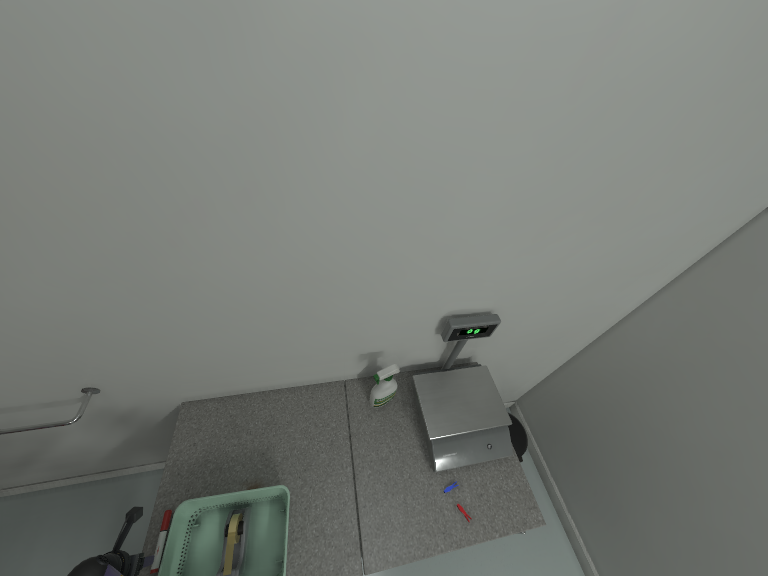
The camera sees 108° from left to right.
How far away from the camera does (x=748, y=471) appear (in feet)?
2.872

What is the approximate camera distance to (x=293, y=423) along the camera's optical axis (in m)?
1.036

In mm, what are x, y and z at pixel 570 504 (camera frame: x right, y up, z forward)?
(1042, -1209, 1571)

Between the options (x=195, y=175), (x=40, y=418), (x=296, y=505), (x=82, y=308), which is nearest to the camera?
(x=195, y=175)

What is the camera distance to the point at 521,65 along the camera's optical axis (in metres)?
0.419

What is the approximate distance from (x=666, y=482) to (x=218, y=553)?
1.601 meters

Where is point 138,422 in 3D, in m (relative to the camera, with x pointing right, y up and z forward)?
(-0.972, -0.533, 1.114)

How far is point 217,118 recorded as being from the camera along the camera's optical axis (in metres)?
0.399

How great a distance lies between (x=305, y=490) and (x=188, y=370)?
53.8 cm

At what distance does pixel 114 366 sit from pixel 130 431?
1.939 ft

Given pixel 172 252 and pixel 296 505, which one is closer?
pixel 172 252

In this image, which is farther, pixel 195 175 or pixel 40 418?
pixel 40 418

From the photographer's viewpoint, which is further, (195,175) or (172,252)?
(172,252)

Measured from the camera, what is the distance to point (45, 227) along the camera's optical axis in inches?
18.53

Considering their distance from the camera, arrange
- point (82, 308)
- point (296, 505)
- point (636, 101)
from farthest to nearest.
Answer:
1. point (296, 505)
2. point (82, 308)
3. point (636, 101)

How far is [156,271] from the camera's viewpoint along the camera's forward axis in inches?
22.83

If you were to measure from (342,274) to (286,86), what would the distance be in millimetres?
390

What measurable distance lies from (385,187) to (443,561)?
190.1 centimetres

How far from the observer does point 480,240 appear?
687 mm

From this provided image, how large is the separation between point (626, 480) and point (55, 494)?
283.6 cm

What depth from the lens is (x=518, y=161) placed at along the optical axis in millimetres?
541

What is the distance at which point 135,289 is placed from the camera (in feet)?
1.987

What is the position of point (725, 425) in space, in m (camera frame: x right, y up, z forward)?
(1.116, -0.449, 0.920)
